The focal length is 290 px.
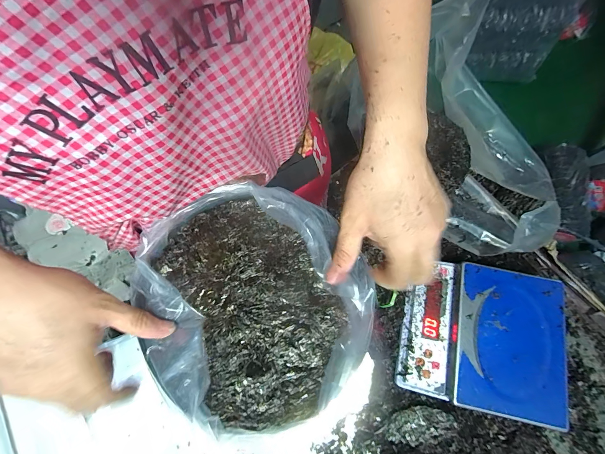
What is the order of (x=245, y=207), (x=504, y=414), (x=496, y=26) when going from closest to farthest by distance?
(x=245, y=207) → (x=504, y=414) → (x=496, y=26)

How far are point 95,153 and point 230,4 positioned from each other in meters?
0.121

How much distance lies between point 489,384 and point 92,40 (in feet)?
2.314

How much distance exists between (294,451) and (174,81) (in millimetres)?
713

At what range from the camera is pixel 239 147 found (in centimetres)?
23.5

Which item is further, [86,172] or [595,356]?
[595,356]

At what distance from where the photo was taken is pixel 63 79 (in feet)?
0.495

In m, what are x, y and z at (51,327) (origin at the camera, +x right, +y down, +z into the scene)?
(-0.178, 0.071, 0.204)

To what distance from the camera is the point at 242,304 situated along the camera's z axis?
0.270 m

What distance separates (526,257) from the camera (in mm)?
698

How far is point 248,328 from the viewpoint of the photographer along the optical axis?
263mm

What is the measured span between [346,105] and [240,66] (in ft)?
2.039

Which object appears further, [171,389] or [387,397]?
[387,397]

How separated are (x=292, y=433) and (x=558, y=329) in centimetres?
57.4

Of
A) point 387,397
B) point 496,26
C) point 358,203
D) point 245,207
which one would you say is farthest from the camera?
point 496,26

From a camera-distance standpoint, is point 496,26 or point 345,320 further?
point 496,26

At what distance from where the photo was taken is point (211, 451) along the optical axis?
1.982ft

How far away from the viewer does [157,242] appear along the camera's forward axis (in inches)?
11.42

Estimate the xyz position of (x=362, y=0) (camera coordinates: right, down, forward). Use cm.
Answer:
(5.3, -20.1, 25.5)

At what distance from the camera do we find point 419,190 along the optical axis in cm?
23.2

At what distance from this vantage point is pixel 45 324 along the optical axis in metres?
0.203

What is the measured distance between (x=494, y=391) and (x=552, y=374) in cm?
11.5

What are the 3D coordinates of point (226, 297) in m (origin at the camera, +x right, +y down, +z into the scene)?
(-0.072, 0.067, 0.273)
